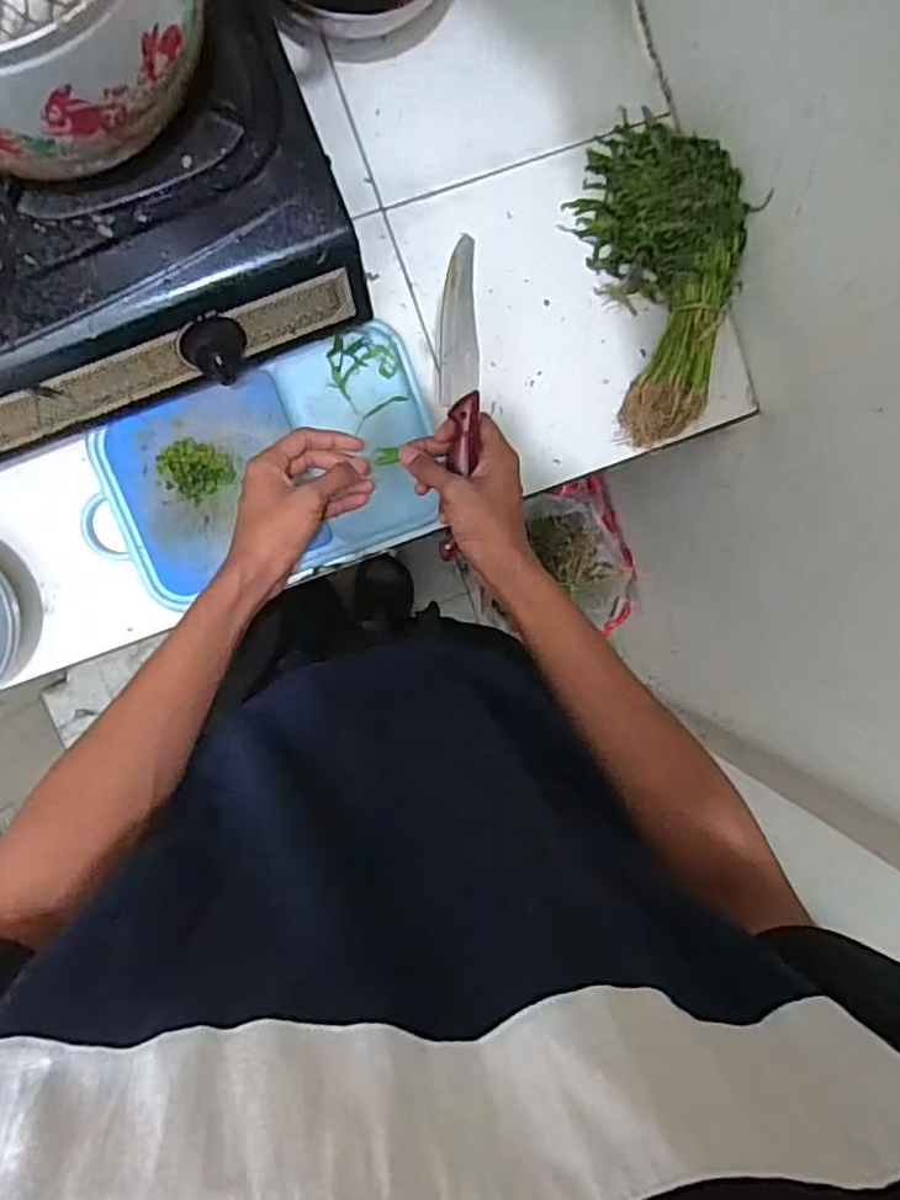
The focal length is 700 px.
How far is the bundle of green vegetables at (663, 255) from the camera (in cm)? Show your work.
Opposite edges: (624, 119), (698, 418)
True size across the view ≈ 28.7 cm
Size in the image = sqrt((698 - 624)^2 + (418 - 119)^2) = 308 px
Distance = focal length * true size / size in the image = 700 * 28.7 / 308 = 65.2 cm
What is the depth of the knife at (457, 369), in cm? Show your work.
Opposite edges: (459, 237), (469, 476)
True size across the view ≈ 19.0 cm
Size in the image = sqrt((469 - 459)^2 + (476 - 237)^2) = 239 px
Distance = focal length * true size / size in the image = 700 * 19.0 / 239 = 55.6 cm
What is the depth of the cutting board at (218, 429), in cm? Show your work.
Opposite edges: (89, 544), (429, 415)
True size across the view ≈ 33.9 cm
Size in the image = sqrt((429 - 89)^2 + (544 - 415)^2) = 364 px
Distance = focal length * true size / size in the image = 700 * 33.9 / 364 = 65.2 cm
